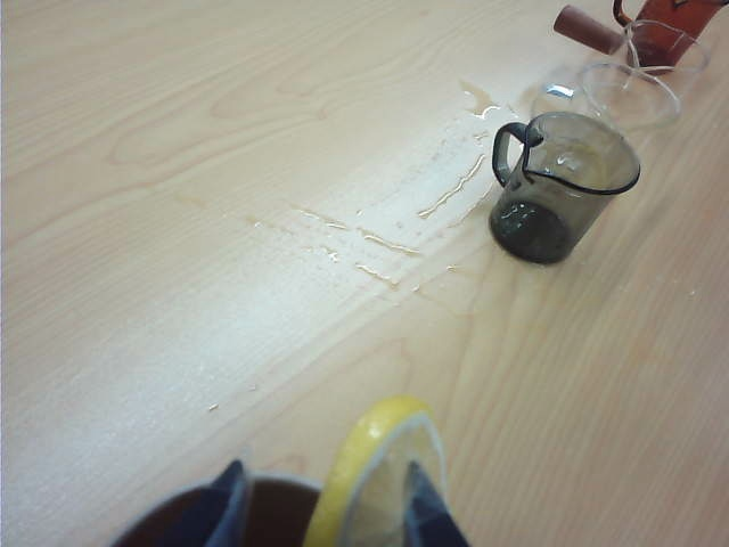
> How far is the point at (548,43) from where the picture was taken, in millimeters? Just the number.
436
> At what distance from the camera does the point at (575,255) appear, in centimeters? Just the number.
30.1
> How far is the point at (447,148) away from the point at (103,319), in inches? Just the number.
8.8
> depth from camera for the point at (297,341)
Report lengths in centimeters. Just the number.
24.0
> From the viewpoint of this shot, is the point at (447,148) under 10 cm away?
No.
